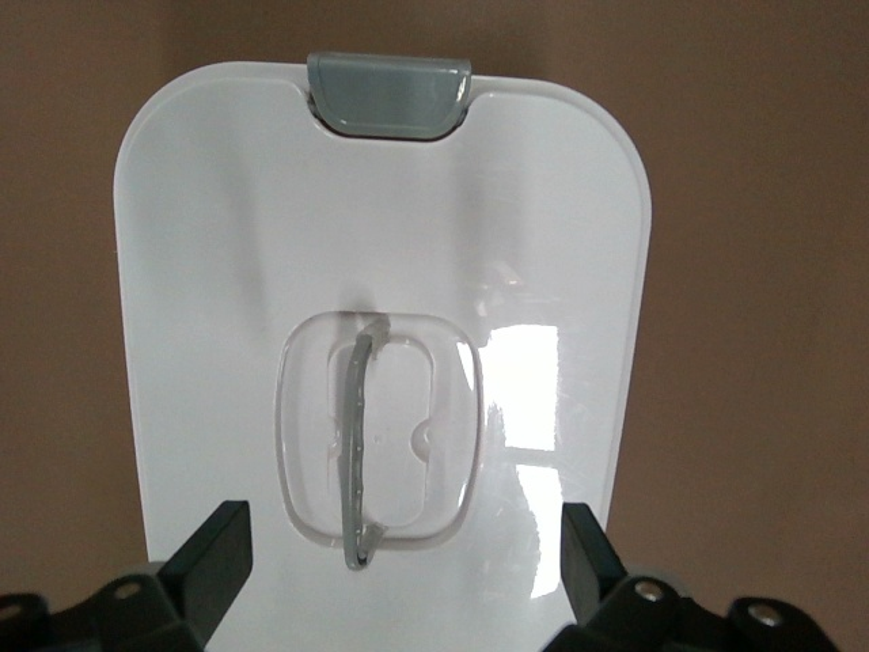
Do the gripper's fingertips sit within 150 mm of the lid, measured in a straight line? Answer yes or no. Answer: Yes.
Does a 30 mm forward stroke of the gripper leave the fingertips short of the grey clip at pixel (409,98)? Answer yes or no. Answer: Yes.
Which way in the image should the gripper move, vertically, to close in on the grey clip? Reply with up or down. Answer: up
